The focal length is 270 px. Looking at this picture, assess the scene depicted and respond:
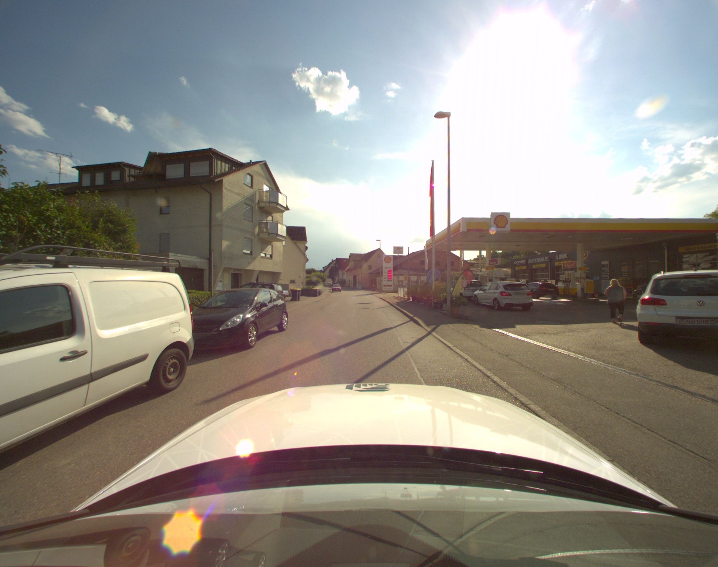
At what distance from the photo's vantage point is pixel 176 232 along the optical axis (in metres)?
20.1

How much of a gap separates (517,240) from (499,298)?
9199mm

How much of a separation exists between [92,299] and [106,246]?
577 centimetres

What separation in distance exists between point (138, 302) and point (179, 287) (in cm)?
88

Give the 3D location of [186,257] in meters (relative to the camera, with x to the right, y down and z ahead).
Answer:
(-11.61, -1.59, 17.55)

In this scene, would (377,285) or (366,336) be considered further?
(377,285)

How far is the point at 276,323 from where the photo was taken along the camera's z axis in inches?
322

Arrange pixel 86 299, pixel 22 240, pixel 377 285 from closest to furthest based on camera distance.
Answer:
1. pixel 86 299
2. pixel 22 240
3. pixel 377 285

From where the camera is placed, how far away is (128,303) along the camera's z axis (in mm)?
3347

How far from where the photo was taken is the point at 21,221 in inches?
213

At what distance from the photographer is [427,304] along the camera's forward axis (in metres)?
15.7

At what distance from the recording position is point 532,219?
16868 mm

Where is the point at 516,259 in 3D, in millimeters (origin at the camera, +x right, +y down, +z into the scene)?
(22250, -3279, 39248)

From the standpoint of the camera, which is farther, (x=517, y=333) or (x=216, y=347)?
(x=517, y=333)

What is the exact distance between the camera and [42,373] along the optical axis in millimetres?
2328

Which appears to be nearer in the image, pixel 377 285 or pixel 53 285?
pixel 53 285

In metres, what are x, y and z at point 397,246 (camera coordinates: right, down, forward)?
(3.49, -3.64, 27.90)

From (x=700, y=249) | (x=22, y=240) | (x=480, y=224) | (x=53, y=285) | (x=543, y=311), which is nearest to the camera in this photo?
(x=53, y=285)

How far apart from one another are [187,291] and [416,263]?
59.4m

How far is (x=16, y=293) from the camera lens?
2347mm

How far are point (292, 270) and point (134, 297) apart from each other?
3601 cm

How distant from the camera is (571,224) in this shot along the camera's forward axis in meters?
16.9

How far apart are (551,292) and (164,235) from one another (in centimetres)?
3063
